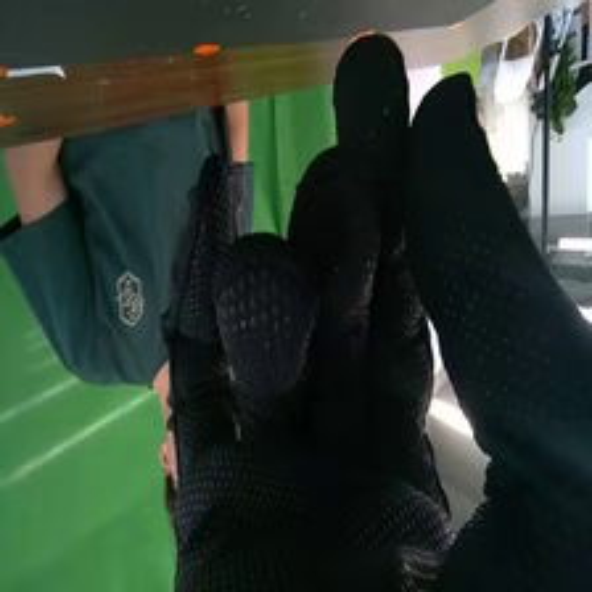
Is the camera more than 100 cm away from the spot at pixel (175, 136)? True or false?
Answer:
false
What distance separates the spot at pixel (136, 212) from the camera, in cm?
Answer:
64.5 cm
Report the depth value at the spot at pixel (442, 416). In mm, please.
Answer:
3348 mm
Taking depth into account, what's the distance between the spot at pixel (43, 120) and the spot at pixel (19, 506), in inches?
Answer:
46.8 in
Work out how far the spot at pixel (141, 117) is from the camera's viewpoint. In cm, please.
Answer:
29.3 cm
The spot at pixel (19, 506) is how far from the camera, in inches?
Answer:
39.7 in
